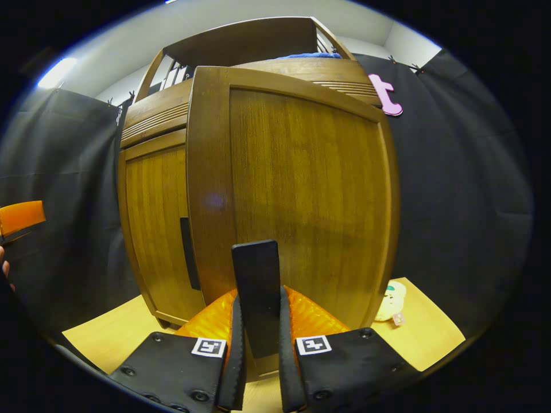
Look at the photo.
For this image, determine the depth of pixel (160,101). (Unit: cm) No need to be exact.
around 26 centimeters
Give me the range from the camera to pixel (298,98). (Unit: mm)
around 161 millimeters
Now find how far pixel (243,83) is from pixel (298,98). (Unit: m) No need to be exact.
around 0.06 meters
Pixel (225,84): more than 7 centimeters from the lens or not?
yes
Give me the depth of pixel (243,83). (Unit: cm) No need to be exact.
around 14 centimeters
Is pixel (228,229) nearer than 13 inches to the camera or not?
yes
